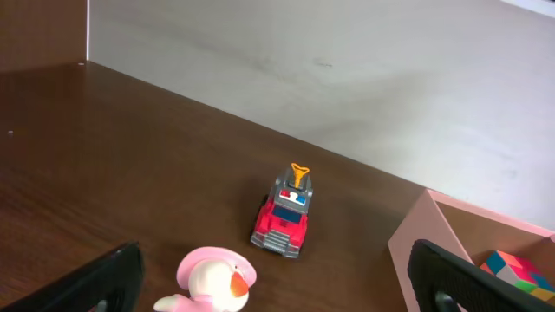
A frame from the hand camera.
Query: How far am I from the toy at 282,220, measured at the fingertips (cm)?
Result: Measured from the fingertips, the toy at 282,220 is 22.1 cm away.
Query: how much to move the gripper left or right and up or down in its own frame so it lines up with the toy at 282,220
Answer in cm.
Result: The alignment correction needed for the toy at 282,220 in the end effector's frame is 0.5 cm right and 12.9 cm down.
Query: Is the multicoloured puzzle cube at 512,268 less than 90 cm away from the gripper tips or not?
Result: Yes.
